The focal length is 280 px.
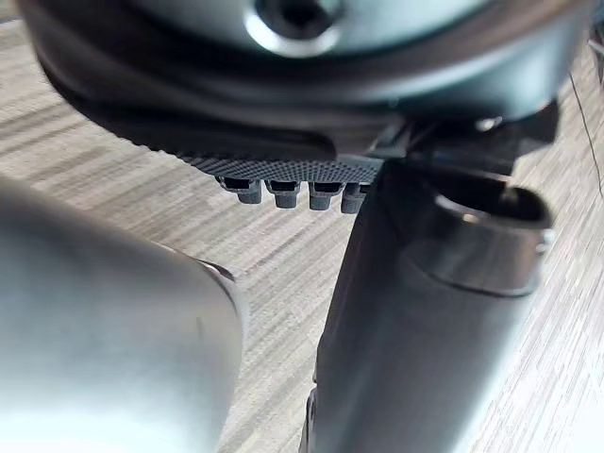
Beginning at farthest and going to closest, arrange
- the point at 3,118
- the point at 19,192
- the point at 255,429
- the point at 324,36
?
the point at 255,429, the point at 3,118, the point at 19,192, the point at 324,36

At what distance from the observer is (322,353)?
2.74 inches

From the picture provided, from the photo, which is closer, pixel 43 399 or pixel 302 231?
pixel 43 399

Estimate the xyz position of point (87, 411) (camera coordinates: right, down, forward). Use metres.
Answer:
(-0.104, 0.078, 0.129)

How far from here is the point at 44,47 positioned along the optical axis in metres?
0.04

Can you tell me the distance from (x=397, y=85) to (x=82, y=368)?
0.17 meters

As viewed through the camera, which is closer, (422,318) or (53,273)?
(422,318)

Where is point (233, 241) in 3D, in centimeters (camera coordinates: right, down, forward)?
(-17.3, -0.1, 61.0)

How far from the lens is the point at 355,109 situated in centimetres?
4.4

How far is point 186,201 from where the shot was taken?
57.0 centimetres

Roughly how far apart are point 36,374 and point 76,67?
0.13 metres

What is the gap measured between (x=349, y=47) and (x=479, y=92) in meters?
0.02

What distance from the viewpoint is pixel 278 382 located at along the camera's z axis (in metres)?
0.64

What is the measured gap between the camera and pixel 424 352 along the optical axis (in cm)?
4.8

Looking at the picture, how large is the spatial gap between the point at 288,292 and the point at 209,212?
25.2 centimetres

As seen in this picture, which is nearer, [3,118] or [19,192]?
[19,192]

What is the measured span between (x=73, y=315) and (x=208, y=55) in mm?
161

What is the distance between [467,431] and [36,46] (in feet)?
0.34

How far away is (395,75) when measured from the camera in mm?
40

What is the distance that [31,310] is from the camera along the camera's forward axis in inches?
4.33

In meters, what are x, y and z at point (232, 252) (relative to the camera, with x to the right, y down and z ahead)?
(-0.175, 0.023, 0.608)

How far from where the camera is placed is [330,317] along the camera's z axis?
0.07 m

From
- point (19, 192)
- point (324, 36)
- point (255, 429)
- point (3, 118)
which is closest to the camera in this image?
point (324, 36)
